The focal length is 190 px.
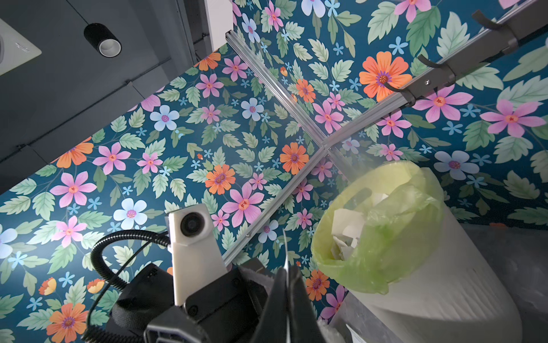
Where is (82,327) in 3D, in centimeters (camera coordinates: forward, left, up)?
(50.6, 53.0, -39.4)

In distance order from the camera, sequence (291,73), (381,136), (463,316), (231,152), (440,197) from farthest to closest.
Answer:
(231,152) > (291,73) > (381,136) > (463,316) > (440,197)

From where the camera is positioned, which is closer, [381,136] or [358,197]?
[358,197]

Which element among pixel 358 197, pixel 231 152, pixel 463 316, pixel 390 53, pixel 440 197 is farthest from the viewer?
pixel 231 152

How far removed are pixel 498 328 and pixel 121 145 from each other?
0.96 m

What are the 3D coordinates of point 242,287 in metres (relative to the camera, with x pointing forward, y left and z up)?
(0.183, 0.038, -0.107)

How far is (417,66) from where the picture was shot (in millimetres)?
386

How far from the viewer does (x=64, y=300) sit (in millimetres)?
507

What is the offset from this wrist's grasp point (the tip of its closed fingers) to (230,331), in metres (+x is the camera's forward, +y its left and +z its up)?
(0.071, 0.046, -0.083)

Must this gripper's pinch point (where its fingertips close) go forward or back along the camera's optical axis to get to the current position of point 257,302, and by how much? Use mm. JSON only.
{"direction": "forward", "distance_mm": 77}

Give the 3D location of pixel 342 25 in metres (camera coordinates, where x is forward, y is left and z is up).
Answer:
(0.431, -0.132, 0.296)

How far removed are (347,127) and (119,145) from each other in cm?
72.6

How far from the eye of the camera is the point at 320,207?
75.4cm

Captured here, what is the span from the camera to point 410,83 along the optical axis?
15.34 inches

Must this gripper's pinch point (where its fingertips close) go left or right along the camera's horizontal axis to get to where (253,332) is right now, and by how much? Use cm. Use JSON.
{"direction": "left", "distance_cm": 2.8}

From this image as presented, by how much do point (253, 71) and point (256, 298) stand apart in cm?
76.7

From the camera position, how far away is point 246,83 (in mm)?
760

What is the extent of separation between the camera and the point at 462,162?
451 mm

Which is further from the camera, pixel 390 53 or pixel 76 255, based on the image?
pixel 76 255

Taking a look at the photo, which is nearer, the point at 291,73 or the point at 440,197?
the point at 440,197

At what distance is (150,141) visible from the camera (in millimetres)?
633

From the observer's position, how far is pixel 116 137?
1.999ft

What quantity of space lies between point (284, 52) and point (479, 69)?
18.77 inches

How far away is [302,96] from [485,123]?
0.49 metres

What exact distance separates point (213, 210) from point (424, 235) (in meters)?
0.58

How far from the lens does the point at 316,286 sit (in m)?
0.70

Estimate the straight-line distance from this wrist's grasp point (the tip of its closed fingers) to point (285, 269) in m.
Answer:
0.007
